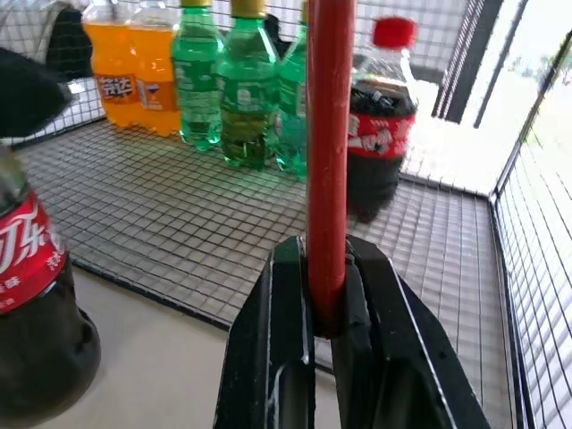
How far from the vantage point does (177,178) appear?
34.8cm

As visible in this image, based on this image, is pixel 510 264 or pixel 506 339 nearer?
pixel 506 339

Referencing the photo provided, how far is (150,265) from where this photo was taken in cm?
24.6

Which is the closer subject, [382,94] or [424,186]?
[382,94]

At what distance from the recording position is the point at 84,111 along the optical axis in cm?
47.4

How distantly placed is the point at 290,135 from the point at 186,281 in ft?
0.561

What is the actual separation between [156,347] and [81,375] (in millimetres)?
40

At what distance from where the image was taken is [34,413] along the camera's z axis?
155 mm

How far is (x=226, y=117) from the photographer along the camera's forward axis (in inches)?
13.28

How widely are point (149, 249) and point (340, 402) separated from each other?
0.719 feet

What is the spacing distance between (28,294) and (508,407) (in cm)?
22.7

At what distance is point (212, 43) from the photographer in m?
0.341

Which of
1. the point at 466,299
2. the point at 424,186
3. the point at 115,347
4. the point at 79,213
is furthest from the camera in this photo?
the point at 424,186

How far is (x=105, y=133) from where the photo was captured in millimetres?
428

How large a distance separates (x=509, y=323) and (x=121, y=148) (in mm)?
395

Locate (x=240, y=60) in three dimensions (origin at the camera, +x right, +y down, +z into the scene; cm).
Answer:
(-3.6, -13.6, 30.9)

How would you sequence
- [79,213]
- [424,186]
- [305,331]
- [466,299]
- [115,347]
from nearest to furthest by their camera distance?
[305,331] < [115,347] < [466,299] < [79,213] < [424,186]

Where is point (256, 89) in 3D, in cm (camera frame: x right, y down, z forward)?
(-2.2, -11.2, 31.5)

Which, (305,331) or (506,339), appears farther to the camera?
(506,339)

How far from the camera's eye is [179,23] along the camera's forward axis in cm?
34.6

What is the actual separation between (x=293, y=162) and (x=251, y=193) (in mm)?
54

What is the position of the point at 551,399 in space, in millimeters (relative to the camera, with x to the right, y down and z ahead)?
(140, 96, 182)

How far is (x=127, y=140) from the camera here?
41.2cm
